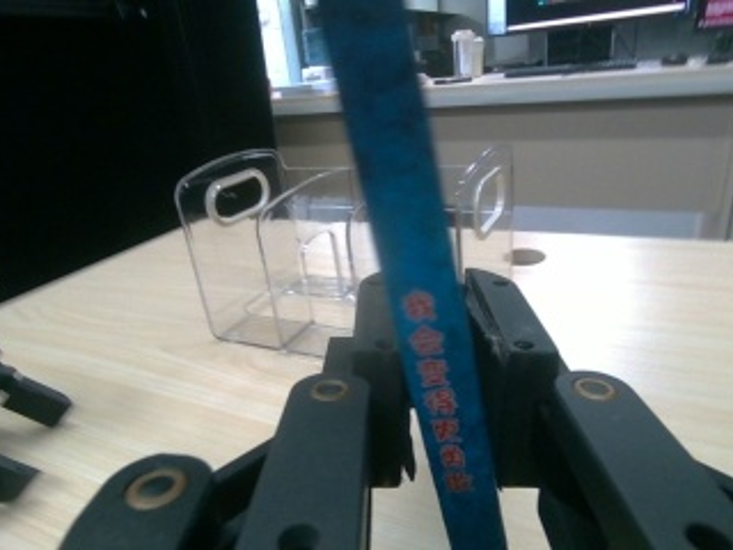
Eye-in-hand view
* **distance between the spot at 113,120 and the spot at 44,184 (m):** 0.29
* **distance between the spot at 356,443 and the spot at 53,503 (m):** 0.33
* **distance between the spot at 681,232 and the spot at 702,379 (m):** 1.43
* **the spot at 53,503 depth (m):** 0.31
